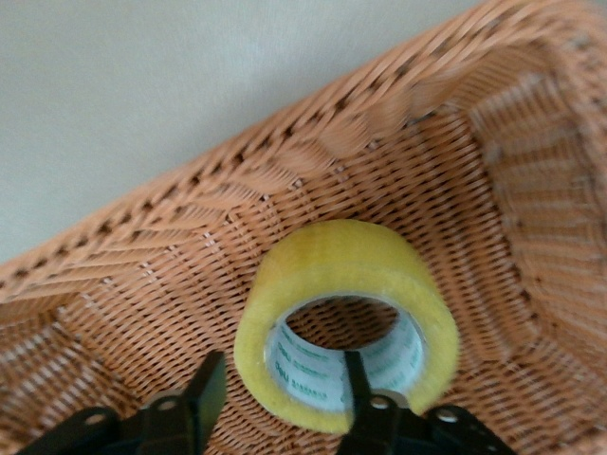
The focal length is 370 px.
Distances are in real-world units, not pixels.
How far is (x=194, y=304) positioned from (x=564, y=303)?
0.706 feet

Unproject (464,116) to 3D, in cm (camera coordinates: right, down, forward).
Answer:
(7.9, -5.8, 18.3)

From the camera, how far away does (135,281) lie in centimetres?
22.5

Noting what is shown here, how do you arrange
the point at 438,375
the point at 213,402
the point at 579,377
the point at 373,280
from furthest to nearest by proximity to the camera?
the point at 579,377, the point at 438,375, the point at 373,280, the point at 213,402

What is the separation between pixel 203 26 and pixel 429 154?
0.129 metres

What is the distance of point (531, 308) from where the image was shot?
0.745 feet

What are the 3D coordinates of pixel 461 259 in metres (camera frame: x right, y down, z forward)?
(0.091, 0.016, 0.216)

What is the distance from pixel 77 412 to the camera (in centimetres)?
10.9

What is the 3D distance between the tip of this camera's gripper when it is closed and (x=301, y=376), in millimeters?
50

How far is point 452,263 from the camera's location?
217mm

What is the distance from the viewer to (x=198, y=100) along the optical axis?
187 mm

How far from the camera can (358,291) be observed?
0.163m

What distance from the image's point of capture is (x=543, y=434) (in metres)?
0.209

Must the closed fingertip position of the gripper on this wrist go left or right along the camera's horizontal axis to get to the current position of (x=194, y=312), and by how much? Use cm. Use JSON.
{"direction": "left", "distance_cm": 6.1}

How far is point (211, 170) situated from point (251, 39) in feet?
0.254

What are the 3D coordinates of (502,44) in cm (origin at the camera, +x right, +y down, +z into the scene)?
(6.6, -6.3, 12.3)

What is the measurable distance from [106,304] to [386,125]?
0.199 metres

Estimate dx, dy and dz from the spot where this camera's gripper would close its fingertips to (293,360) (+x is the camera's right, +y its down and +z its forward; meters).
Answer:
(0.003, 0.013, 0.048)

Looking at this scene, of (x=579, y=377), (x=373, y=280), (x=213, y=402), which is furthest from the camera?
(x=579, y=377)

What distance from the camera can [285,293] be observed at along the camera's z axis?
16.5cm

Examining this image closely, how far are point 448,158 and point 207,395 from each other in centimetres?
15.9

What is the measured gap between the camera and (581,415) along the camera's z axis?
20.6 centimetres

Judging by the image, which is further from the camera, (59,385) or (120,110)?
(59,385)

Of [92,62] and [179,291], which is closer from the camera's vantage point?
[92,62]

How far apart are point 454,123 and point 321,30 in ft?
0.263

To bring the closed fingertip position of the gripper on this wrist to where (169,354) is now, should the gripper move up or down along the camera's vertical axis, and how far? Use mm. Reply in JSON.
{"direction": "down", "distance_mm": 21}

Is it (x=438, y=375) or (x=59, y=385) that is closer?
(x=438, y=375)
